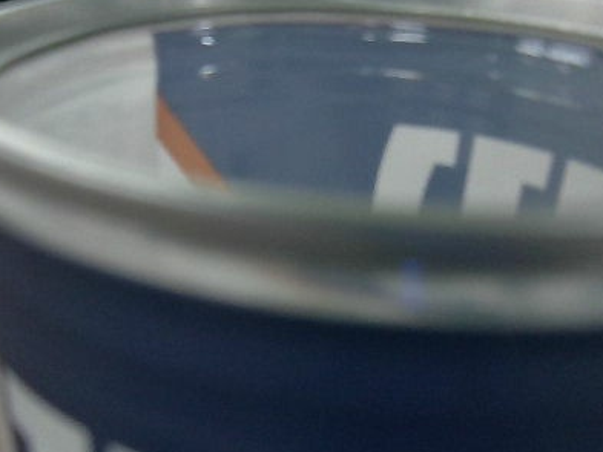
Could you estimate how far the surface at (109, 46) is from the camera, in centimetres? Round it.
22
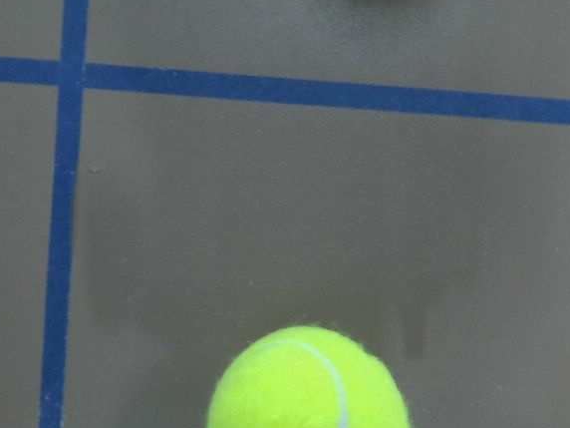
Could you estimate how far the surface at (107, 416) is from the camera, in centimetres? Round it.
20
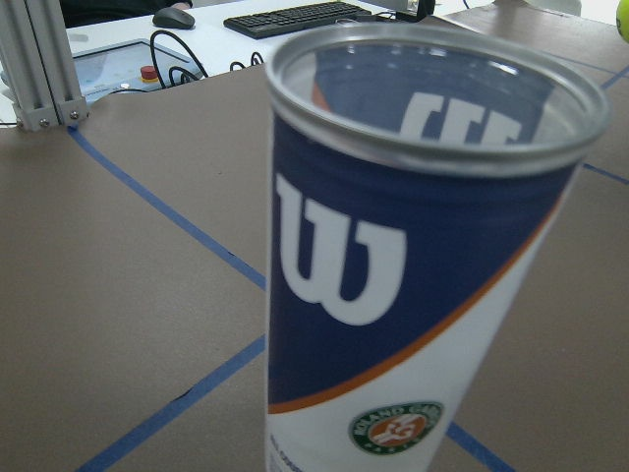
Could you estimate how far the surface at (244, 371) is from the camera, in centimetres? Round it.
28
